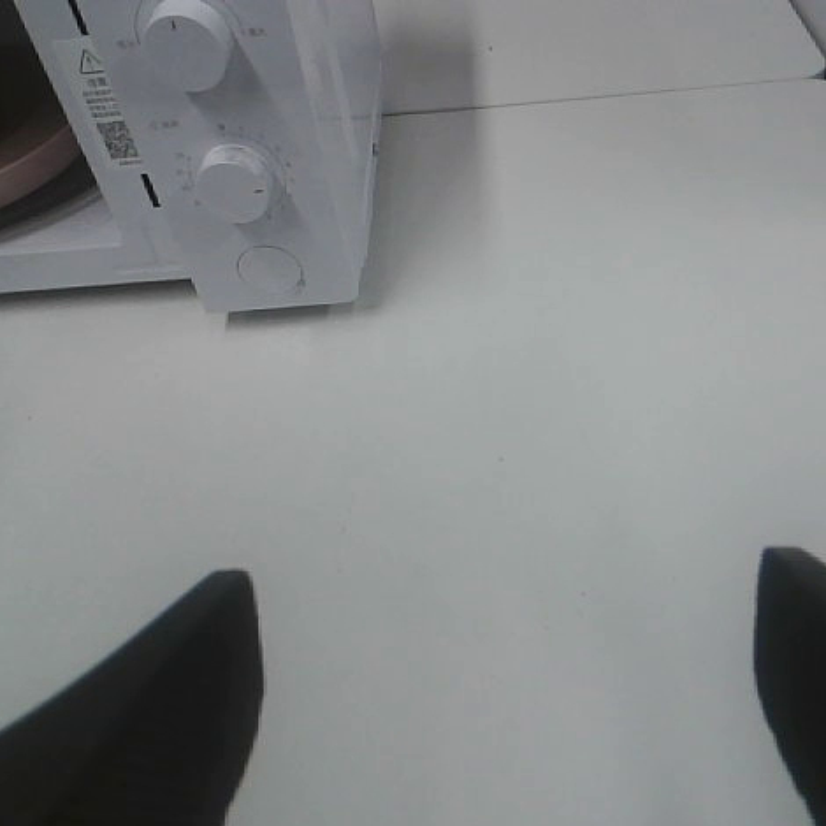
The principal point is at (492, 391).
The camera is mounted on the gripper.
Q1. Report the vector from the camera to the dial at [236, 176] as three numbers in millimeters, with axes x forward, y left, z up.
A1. (437, 127, 106)

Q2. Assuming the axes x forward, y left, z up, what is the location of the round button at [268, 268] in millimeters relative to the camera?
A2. (499, 127, 70)

